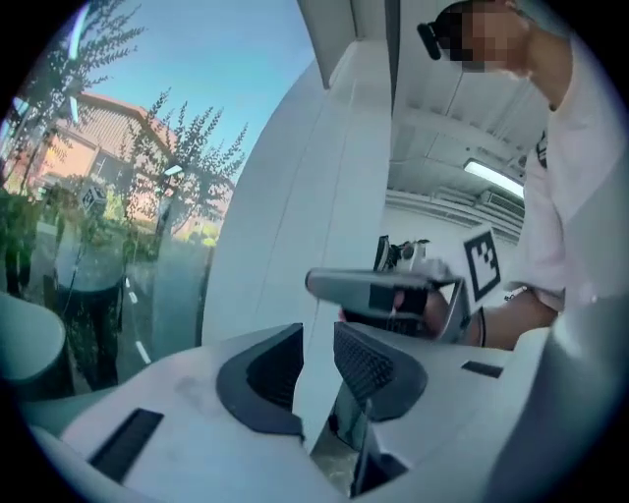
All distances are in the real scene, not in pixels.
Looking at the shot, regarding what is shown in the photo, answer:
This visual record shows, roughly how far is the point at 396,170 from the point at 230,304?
2614 mm

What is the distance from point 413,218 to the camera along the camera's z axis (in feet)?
7.540

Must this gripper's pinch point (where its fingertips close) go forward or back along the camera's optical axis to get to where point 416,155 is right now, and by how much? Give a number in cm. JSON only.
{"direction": "forward", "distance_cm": 145.5}

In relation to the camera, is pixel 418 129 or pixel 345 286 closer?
pixel 345 286

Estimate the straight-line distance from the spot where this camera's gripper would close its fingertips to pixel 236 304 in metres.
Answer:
0.269

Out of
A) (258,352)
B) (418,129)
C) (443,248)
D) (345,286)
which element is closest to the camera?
(258,352)

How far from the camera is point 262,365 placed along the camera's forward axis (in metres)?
0.060

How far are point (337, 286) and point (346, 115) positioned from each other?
0.403 m

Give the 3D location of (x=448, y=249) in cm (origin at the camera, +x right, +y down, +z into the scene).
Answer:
(230.3, -4.8, 208.7)

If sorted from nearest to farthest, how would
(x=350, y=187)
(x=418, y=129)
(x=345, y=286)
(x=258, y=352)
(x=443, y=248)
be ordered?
(x=258, y=352)
(x=345, y=286)
(x=350, y=187)
(x=418, y=129)
(x=443, y=248)

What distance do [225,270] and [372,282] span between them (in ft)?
1.087

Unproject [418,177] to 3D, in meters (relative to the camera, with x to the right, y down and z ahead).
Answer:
(1.605, -1.180, 1.933)

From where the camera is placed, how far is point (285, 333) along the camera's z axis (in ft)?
0.270

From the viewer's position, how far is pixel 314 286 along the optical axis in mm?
131

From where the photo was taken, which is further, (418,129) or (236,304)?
(418,129)

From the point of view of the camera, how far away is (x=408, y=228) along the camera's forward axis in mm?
2301

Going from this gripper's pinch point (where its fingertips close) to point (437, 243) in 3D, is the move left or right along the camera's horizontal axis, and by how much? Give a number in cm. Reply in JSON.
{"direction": "right", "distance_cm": 209.1}

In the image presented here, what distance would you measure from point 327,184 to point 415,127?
1902 mm

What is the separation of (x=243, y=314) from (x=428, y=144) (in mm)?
2351

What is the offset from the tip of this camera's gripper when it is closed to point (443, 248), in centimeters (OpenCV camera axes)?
(219.7, -11.8, 200.3)

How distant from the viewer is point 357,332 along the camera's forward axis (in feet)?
0.252

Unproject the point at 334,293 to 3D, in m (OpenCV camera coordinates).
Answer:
(0.015, 0.035, 0.122)

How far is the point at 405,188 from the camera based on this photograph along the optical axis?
2308 mm

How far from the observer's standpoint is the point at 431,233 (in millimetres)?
2196

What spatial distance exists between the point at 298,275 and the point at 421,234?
8.921 feet

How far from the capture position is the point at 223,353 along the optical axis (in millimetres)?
58

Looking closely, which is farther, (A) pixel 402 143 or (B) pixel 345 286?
(A) pixel 402 143
